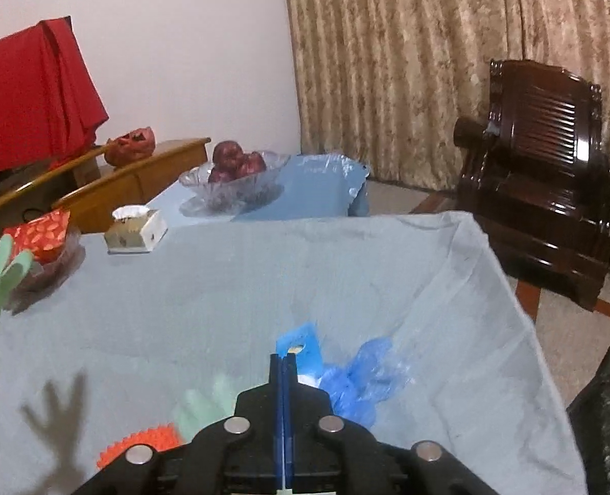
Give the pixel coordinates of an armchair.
(536, 179)
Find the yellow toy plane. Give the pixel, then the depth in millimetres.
can't see any yellow toy plane
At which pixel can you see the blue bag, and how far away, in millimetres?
(367, 378), 246 mm
